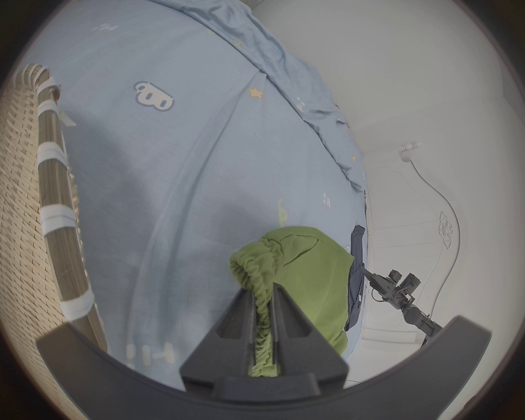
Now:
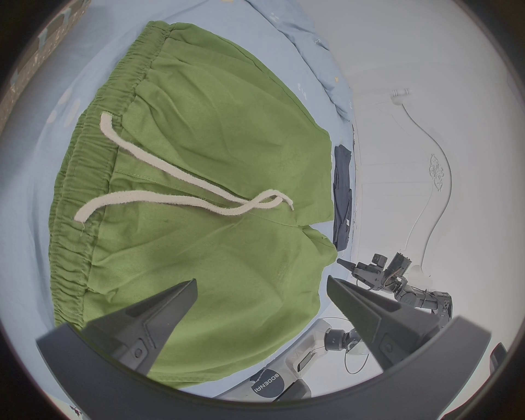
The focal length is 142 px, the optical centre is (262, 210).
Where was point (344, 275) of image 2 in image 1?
[354, 340]
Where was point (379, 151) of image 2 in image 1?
[390, 213]
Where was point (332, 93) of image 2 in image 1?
[348, 172]
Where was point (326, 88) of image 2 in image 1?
[344, 169]
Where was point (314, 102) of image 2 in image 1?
[335, 202]
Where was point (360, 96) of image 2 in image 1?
[370, 155]
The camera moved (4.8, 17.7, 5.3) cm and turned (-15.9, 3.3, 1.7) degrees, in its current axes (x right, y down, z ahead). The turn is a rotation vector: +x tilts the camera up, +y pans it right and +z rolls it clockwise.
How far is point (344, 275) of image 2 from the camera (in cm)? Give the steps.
Match in image 1: (354, 340)
Lens distortion: too large to triangulate
Depth by eye ≈ 67.1 cm
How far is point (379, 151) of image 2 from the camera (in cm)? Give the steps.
Match in image 1: (390, 213)
Lens distortion: too large to triangulate
Depth by eye ≈ 74.3 cm
